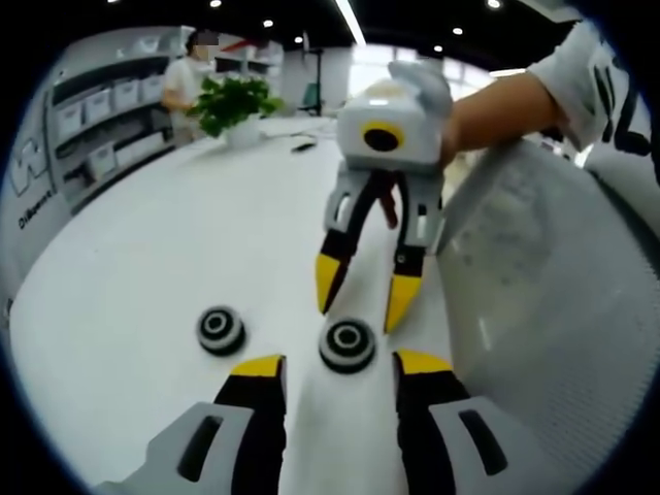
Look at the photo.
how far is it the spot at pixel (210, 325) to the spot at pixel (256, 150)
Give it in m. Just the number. 0.674
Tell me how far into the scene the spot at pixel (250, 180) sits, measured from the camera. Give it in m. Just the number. 0.428
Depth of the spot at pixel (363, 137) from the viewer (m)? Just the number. 0.126
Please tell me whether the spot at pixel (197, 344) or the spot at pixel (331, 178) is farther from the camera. spot at pixel (331, 178)
